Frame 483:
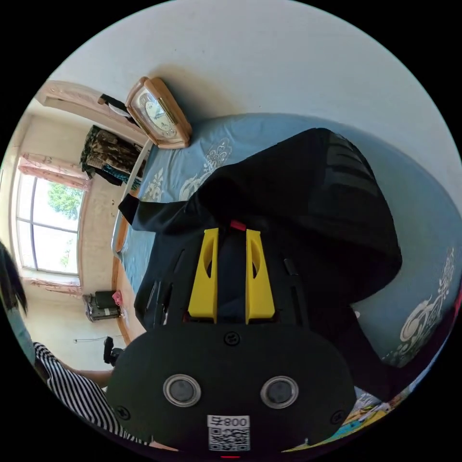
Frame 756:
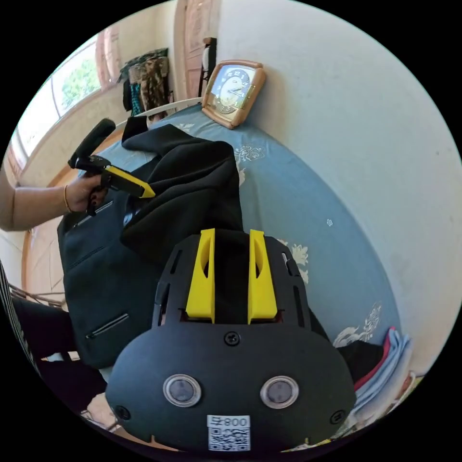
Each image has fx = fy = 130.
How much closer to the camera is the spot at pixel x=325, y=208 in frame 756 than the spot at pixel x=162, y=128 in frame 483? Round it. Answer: 0.07 m.
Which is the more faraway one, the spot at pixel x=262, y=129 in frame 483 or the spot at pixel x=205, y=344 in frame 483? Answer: The spot at pixel x=262, y=129 in frame 483.
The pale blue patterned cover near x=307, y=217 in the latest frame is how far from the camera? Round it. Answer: 0.31 m.
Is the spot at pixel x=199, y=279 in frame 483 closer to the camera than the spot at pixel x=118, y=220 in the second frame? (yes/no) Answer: Yes.
